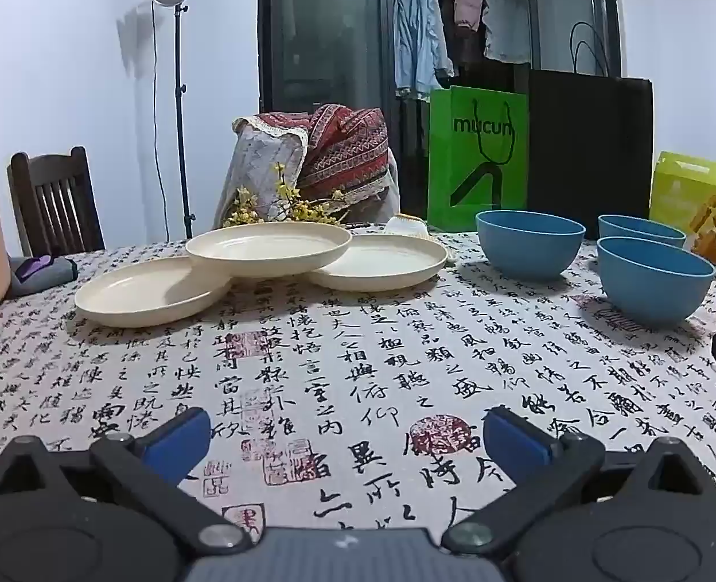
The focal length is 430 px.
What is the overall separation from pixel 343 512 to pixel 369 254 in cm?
44.9

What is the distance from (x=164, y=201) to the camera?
184.4cm

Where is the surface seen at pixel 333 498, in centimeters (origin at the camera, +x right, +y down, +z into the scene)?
(-1.3, 10.9, 20.8)

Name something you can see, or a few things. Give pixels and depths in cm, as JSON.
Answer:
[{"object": "calligraphy-print tablecloth", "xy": [352, 371], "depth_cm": 33.4}]

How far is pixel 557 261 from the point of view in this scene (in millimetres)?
492

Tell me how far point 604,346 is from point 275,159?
1024 mm

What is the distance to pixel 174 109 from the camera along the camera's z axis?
5.557 ft

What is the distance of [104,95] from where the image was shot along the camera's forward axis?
1.341m

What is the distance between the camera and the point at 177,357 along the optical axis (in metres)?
0.359

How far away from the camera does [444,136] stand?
29.72 inches

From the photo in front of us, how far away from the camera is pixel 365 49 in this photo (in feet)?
6.886

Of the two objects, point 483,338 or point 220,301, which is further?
point 220,301

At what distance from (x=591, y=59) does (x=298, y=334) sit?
307.3 centimetres

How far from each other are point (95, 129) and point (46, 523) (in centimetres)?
166.1

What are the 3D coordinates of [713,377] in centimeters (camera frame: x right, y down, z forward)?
(31.8, 7.3, 27.8)

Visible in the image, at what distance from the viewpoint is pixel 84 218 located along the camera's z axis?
1.115m

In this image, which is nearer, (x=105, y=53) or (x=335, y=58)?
(x=105, y=53)

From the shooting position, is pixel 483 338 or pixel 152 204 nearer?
pixel 483 338
